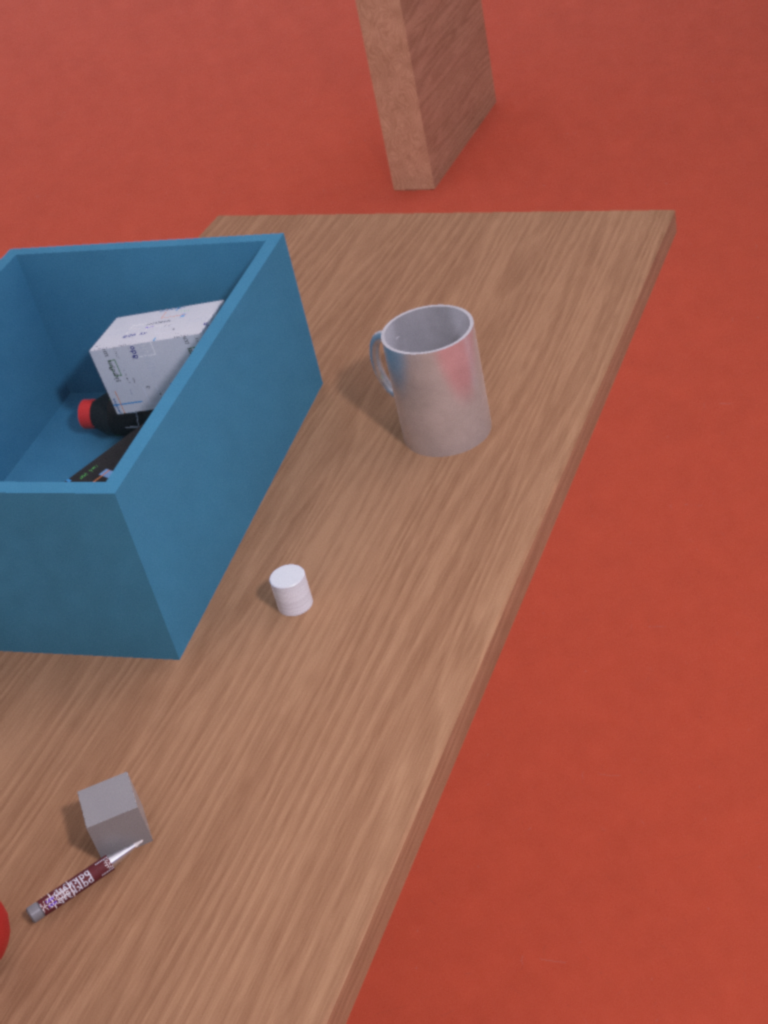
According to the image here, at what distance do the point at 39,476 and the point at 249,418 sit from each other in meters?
0.260

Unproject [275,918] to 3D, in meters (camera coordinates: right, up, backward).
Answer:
(-0.070, -0.263, -0.894)

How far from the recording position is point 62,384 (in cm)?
147.3

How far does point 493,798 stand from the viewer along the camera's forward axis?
1905mm

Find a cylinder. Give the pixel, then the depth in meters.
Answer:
[291,590], 1.111 meters

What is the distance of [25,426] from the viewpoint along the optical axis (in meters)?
1.407

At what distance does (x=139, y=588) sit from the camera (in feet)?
3.512

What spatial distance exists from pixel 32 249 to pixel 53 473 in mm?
229

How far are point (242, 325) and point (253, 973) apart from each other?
578 millimetres

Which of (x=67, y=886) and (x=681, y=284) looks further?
(x=681, y=284)

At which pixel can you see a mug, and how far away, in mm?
(434, 379), 1214 mm

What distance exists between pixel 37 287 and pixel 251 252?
0.246 m

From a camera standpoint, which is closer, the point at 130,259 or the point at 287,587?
the point at 287,587

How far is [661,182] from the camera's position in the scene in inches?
129.30

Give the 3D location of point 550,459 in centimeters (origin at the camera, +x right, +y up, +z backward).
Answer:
(14.8, 4.7, -122.9)

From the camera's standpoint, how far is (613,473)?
242.9 centimetres

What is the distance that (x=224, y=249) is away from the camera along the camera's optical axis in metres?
1.319

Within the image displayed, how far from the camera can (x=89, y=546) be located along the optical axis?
3.461ft

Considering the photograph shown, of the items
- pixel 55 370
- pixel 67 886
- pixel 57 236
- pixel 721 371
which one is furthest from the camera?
pixel 57 236
